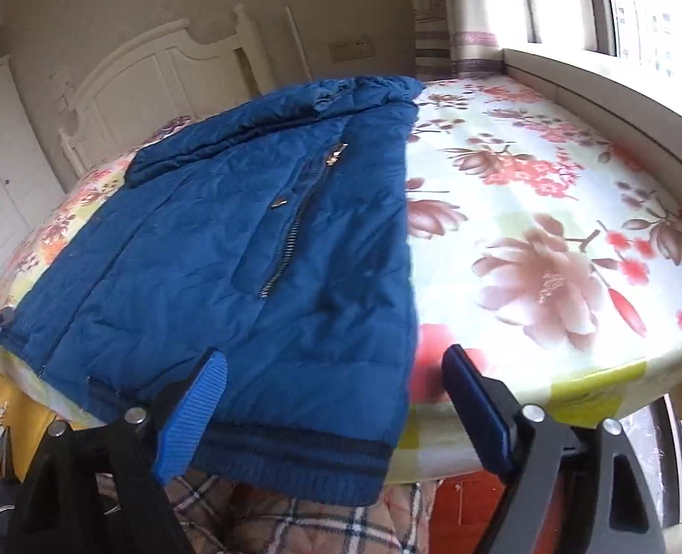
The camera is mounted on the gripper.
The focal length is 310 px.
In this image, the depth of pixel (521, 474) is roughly 4.9 centimetres.
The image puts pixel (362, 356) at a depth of 11.3 centimetres.
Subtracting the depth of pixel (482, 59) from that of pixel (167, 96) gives 71.9 centimetres.
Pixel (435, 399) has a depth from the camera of 11.5 centimetres.
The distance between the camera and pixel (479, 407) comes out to 7.9 centimetres.
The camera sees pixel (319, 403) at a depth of 10.1 centimetres.
